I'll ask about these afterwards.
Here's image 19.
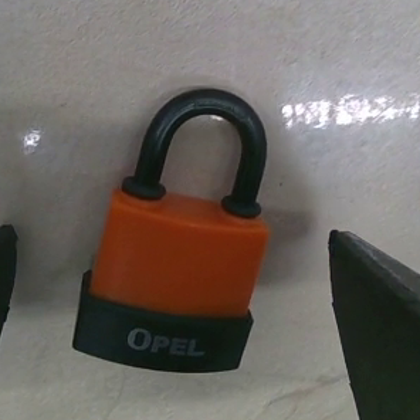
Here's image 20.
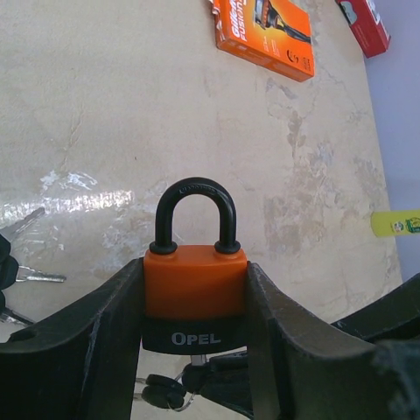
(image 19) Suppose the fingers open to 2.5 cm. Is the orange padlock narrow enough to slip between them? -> No.
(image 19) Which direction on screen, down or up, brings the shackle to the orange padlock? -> down
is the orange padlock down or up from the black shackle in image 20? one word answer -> down
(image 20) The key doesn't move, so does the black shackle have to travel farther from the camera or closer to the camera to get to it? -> farther
